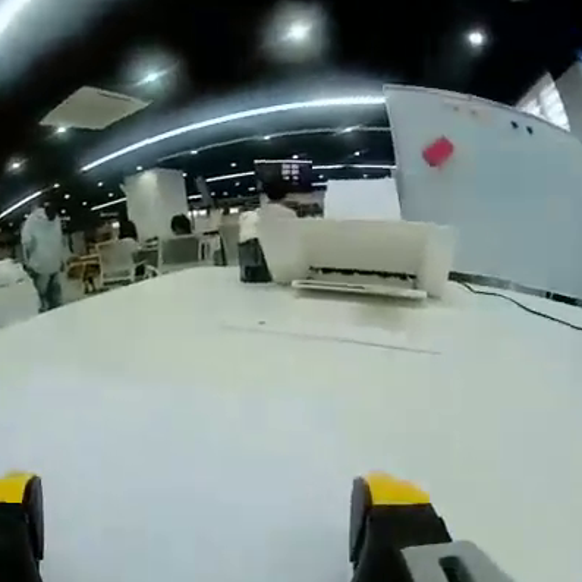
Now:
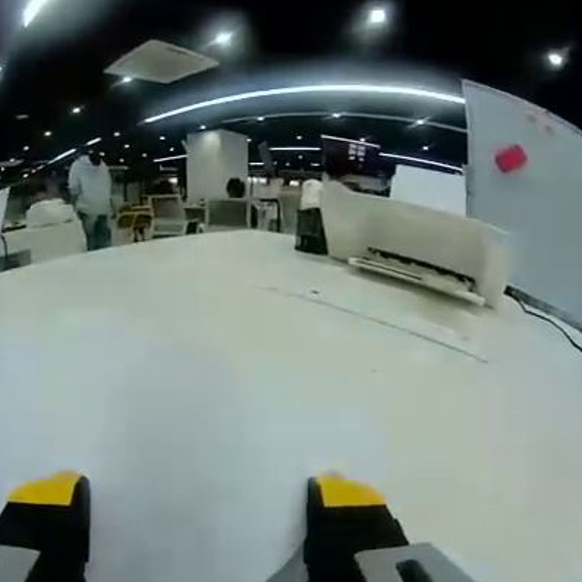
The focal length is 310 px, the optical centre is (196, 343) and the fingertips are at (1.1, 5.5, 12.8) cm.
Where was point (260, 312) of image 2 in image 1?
[210, 353]
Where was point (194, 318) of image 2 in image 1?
[150, 368]
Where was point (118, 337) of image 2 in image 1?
[83, 396]
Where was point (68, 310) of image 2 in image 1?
[33, 375]
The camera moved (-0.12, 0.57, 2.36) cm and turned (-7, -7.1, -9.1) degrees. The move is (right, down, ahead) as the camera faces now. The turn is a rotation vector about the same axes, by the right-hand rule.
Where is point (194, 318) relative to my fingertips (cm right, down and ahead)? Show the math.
Match in image 1: (150, 368)
Lens distortion: small
Without the rotation = (150, 368) rotated by (7, 7.1, 9.1) degrees = (188, 326)
Shift in y = 326 - 318 = 8 px, too small to triangulate
Estimated depth: about 29.0 cm
Right of the camera = (x - centre x) * depth / focal length = (194 - 196) * 29.0 / 310 = -0.2 cm
Down from the camera = (y - centre y) * depth / focal length = (318 - 343) * 29.0 / 310 = -2.3 cm
From the fingertips = (right, down, depth) - fingertips = (-0.2, -2.3, 29.0) - (1.1, 5.5, 12.8) = (-1.3, -7.8, 16.2) cm
Between the fingers? no
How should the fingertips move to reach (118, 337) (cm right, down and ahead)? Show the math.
Match in image 1: (83, 396)
Lens distortion: small
Without the rotation = (83, 396) rotated by (7, 7.1, 9.1) degrees = (122, 342)
Shift in y = 342 - 337 = 5 px, too small to triangulate
Estimated depth: about 25.5 cm
Right of the camera: about -6.6 cm
Down from the camera: about -0.5 cm
From the fingertips = (right, down, depth) - fingertips = (-6.6, -0.5, 25.5) - (1.1, 5.5, 12.8) = (-7.7, -6.0, 12.7) cm
Between the fingers? no
